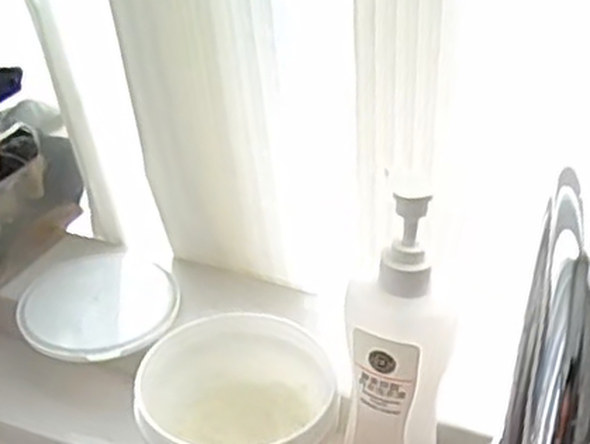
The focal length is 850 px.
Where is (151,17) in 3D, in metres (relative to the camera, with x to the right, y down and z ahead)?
(-0.090, -0.125, 0.557)

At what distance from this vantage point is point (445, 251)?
0.571 m

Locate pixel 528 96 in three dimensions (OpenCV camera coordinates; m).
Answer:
(0.140, -0.073, 0.530)

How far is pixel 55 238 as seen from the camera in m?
0.731

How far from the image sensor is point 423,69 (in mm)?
521

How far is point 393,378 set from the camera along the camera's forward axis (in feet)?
1.559

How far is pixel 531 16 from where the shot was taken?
1.666 feet

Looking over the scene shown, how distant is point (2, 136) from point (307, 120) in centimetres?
23.6

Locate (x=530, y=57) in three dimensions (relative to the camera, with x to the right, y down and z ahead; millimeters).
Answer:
(137, -94, 519)

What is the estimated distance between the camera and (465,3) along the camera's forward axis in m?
0.499

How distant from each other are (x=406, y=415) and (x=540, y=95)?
208 mm

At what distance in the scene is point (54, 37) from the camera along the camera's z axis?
24.71 inches

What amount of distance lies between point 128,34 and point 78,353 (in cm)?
22.2

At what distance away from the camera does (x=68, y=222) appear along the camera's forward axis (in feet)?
2.445

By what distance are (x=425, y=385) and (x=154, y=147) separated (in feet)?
0.881

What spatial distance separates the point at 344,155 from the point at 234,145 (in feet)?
0.262

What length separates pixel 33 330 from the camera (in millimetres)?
622
